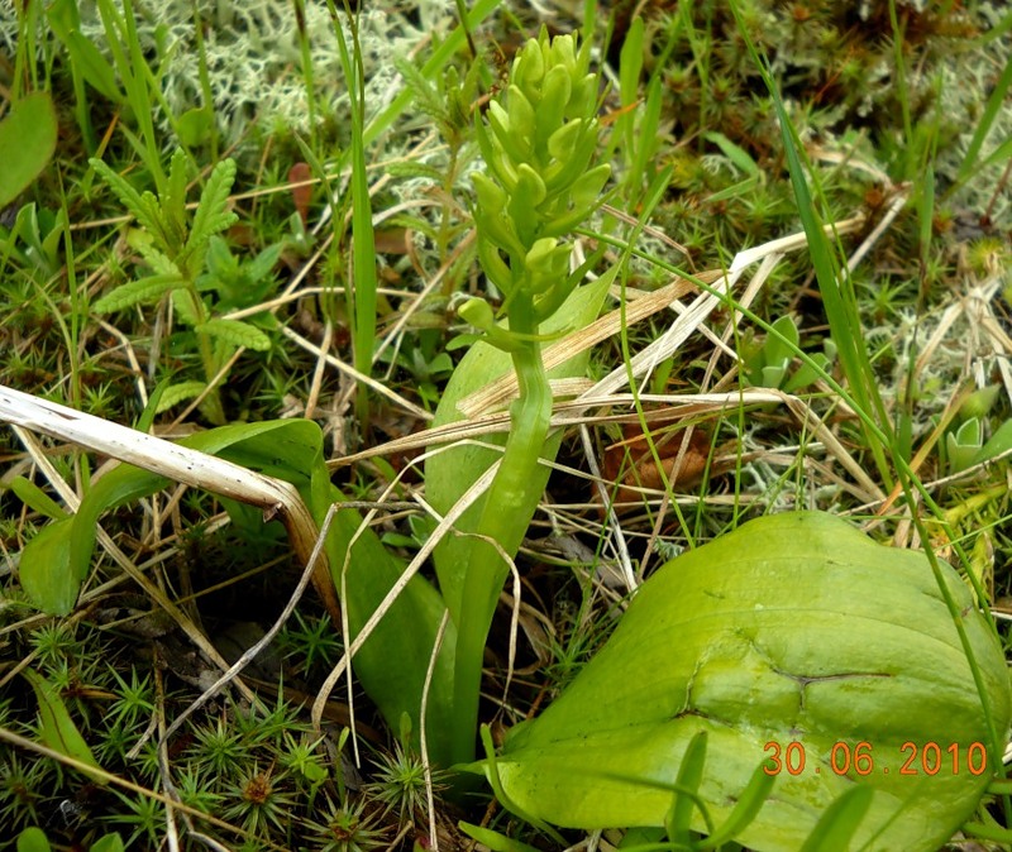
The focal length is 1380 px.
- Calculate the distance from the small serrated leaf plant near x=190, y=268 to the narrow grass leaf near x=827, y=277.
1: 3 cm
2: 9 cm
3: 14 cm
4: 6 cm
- 3
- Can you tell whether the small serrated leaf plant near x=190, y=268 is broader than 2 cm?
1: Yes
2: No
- 1
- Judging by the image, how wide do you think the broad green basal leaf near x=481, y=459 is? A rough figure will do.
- 3 cm
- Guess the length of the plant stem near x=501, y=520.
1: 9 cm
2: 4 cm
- 1
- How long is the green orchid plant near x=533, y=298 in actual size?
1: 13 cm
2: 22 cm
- 1
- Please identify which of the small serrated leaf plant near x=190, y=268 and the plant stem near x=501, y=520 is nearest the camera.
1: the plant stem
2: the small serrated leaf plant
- 1
